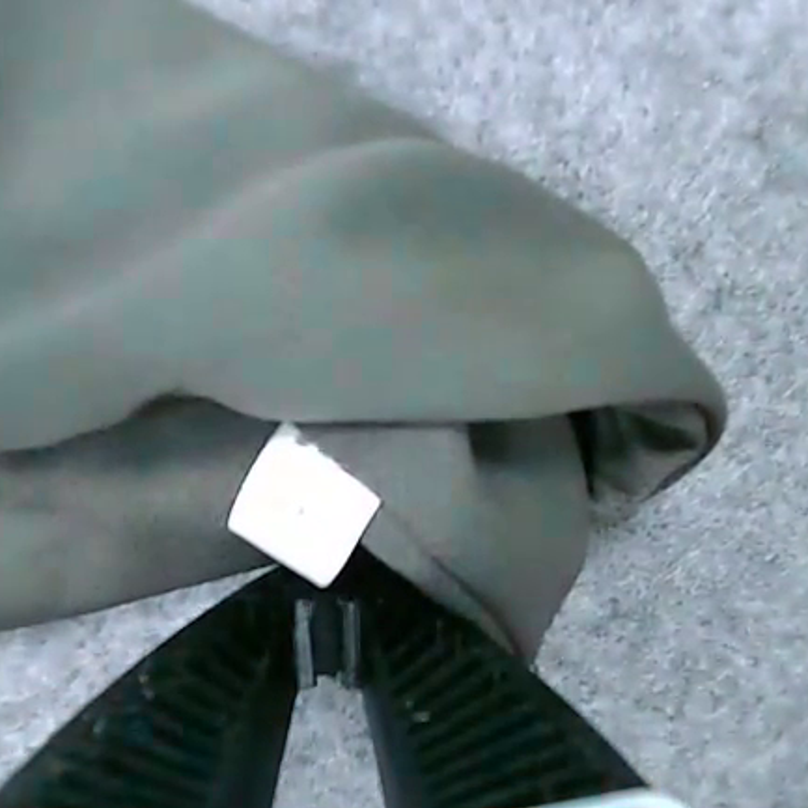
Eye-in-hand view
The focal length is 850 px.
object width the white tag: 0.8 in
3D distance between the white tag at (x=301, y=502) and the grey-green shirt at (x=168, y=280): 1.6 in
